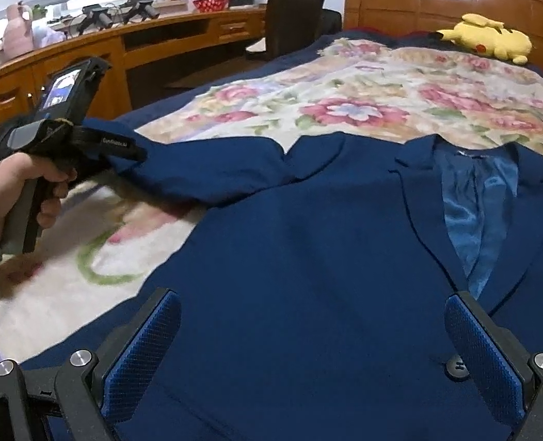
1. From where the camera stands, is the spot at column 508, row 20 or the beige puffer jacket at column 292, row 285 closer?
Beige puffer jacket not visible
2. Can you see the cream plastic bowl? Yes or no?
No
3. jacket visible? Yes or no?
Yes
